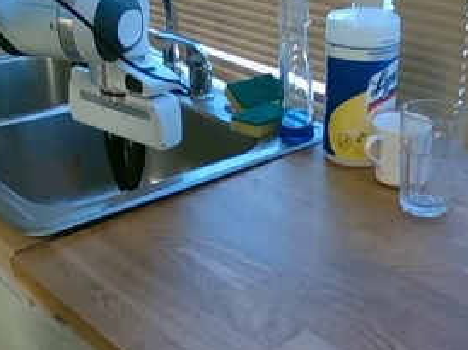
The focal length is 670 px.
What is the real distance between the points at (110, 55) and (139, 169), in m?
0.235
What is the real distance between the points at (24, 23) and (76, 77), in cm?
18.7
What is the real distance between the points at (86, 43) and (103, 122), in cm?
20.2
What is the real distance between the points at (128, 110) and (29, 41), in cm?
17.1
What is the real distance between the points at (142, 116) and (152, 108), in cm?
3.6
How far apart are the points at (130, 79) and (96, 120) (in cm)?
12.9
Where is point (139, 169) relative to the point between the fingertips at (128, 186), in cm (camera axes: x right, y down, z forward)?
2.1, -2.4, -2.1
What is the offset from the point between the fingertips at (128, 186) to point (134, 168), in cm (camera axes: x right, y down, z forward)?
1.7, -2.5, -3.3
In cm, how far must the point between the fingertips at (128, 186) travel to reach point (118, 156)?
5.5
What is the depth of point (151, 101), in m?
0.920
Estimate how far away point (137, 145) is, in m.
1.006
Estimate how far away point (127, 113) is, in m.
0.967
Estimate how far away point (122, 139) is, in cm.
101.9
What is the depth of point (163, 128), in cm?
93.6
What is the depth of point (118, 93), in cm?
95.2
